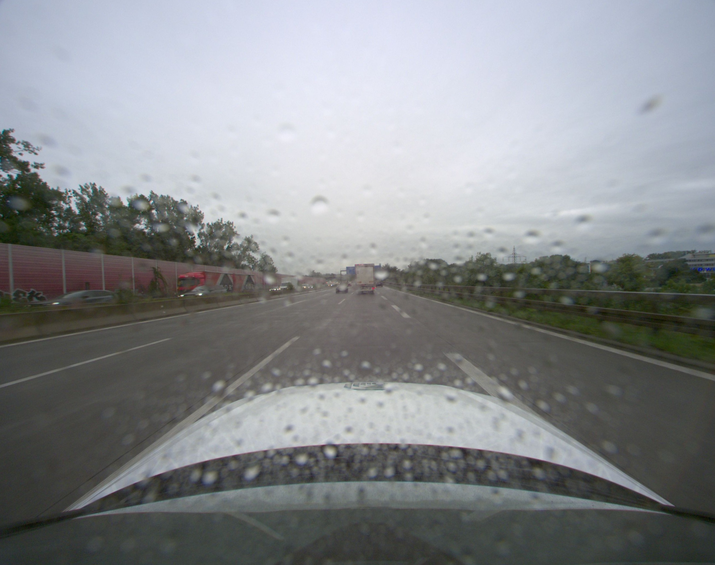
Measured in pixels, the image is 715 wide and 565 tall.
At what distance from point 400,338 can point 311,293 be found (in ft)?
138

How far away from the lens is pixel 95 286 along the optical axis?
30763mm

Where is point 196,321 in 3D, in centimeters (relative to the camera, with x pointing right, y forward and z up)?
(-734, 1182, -176)

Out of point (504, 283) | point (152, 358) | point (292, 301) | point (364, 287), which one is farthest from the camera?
point (364, 287)

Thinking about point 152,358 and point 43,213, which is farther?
point 43,213

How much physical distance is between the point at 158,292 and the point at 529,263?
4711 cm

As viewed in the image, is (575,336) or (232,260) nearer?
(575,336)

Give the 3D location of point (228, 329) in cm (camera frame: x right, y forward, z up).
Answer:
(-465, 930, -166)

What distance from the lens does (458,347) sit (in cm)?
613

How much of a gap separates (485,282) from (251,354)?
23440mm

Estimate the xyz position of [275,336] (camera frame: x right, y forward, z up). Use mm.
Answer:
(-2484, 7660, -1584)

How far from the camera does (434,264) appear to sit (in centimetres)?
7475

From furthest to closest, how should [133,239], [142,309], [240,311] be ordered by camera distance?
[133,239] → [240,311] → [142,309]

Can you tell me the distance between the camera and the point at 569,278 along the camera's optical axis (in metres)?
24.0

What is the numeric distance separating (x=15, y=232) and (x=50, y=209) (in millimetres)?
33701

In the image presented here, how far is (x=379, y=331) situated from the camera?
27.5ft

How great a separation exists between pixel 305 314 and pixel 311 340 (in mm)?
6516

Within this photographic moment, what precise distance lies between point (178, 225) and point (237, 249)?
58.2 ft

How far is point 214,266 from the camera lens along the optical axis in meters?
54.8

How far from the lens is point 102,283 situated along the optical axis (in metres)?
31.6

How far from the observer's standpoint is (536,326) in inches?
341

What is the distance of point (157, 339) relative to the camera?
7.83m
